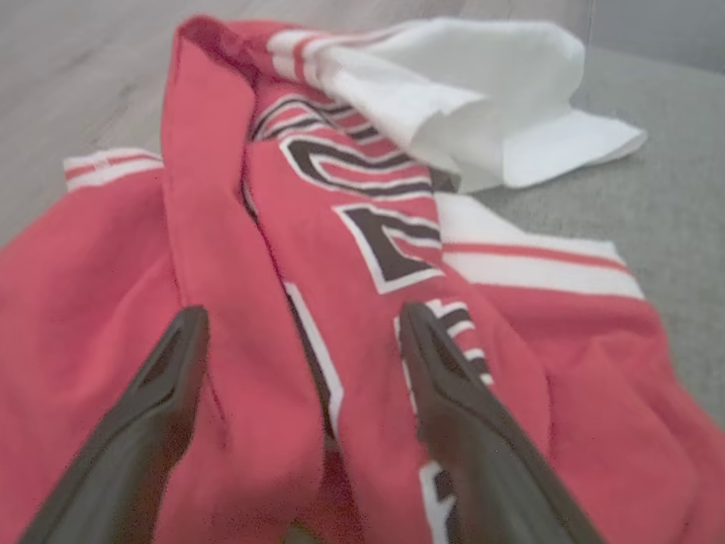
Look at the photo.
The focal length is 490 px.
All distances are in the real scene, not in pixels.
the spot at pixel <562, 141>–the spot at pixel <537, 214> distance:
43 mm.
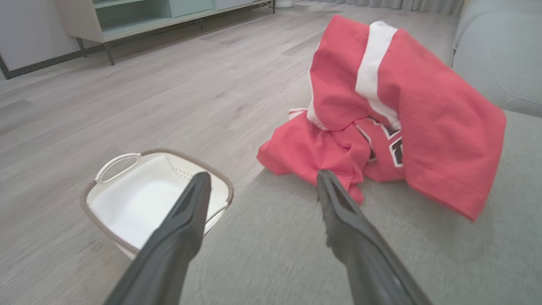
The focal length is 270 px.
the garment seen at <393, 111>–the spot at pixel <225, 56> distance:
1641 mm.
